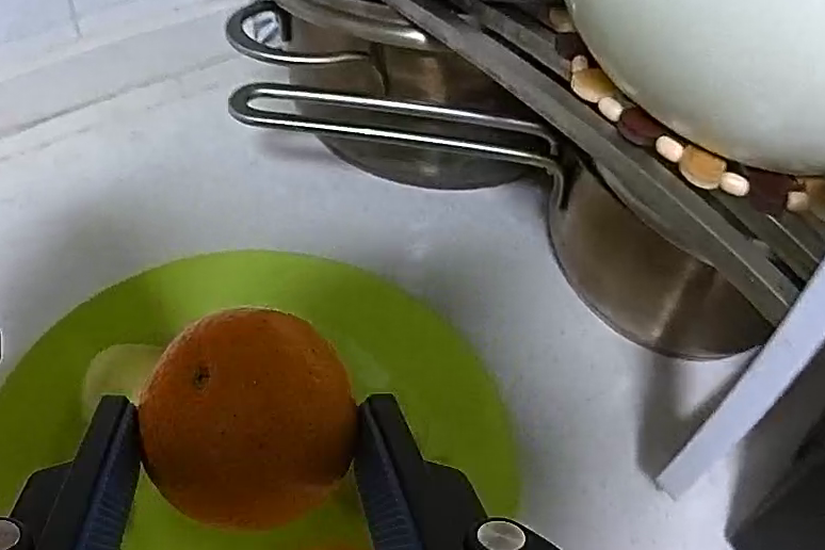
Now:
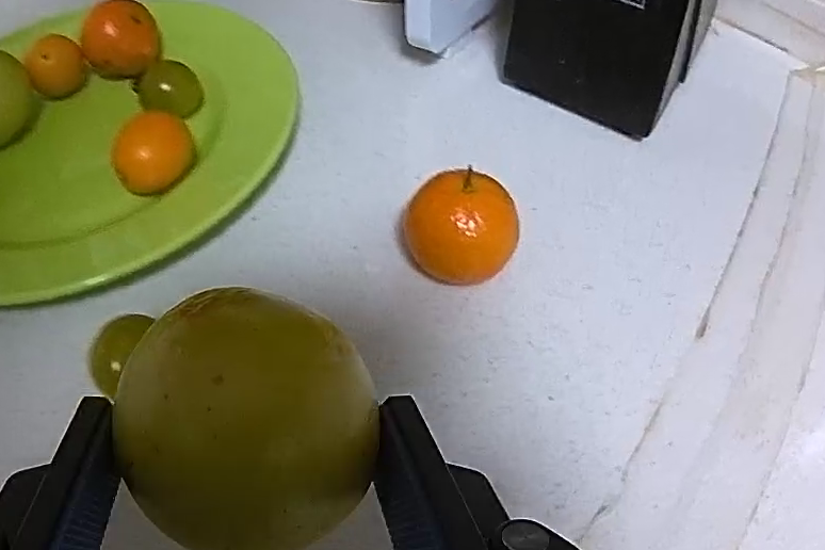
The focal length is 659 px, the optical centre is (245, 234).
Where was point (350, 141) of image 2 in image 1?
out of view
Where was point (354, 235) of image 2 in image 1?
out of view
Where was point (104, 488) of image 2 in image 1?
on the gripper
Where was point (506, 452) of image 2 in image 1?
out of view
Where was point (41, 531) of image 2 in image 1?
on the gripper
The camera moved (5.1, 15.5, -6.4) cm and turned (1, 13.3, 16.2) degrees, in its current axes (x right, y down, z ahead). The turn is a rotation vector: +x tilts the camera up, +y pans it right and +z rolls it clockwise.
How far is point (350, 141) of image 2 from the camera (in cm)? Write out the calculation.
Match in image 1: out of view, so can't triangulate
Depth ≈ 29.1 cm
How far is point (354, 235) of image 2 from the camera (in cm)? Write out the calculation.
Match in image 1: out of view, so can't triangulate
Depth ≈ 25.2 cm
